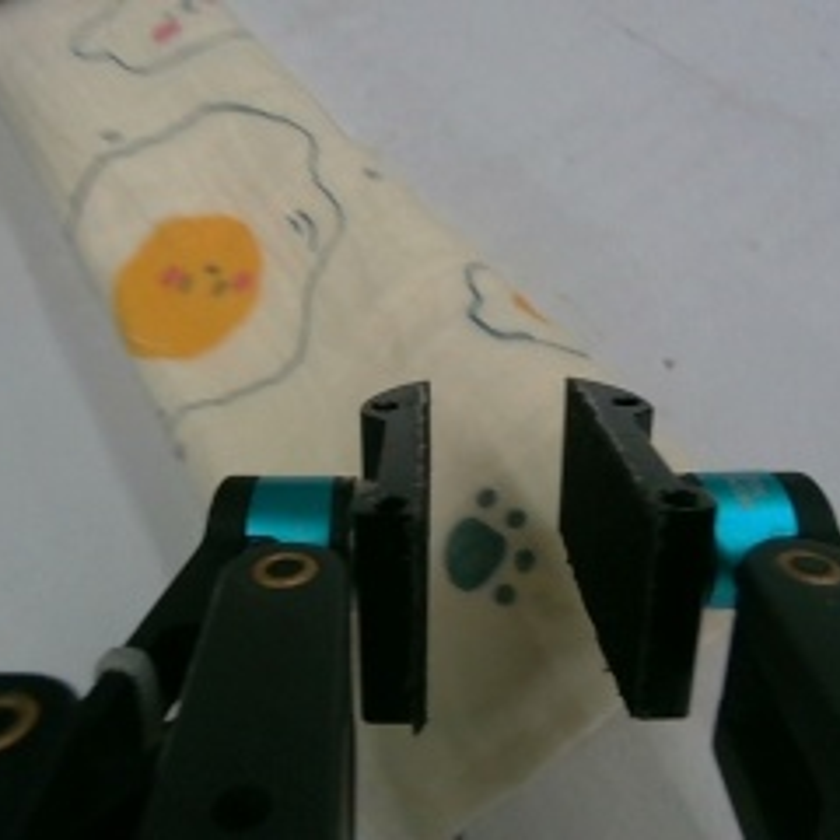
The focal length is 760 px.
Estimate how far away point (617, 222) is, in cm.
17.2
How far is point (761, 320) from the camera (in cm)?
15.2
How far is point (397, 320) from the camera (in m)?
0.13
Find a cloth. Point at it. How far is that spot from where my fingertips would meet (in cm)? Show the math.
Where the fingertips would meet: at (479, 463), depth ≈ 11.2 cm
Cloth: at (299, 295), depth ≈ 14.4 cm
Ahead = object depth − fingertip depth = 14.4 − 11.2 = 3.2 cm
Right of the fingertips ≈ -3.1 cm
Down from the fingertips ≈ -3.0 cm
Distance = √(ahead² + right² + down²) = √(3.2² + (-3.1)² + (-3.0)²) = 5.4 cm
